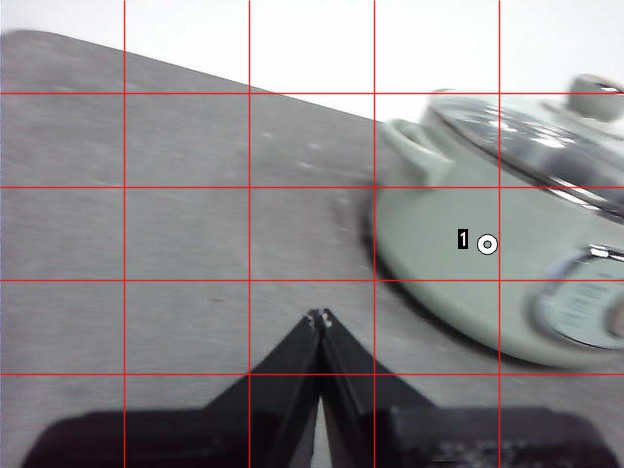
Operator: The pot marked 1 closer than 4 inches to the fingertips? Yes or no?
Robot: No.
